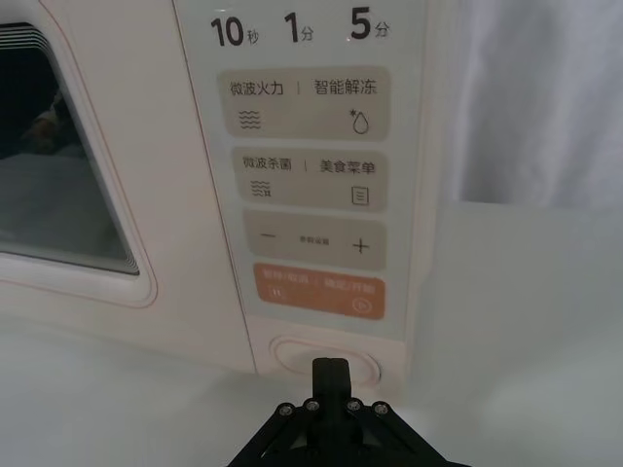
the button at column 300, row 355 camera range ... 0.194 m
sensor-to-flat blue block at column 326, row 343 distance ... flat blue block not visible
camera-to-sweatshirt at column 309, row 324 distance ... no sweatshirt visible
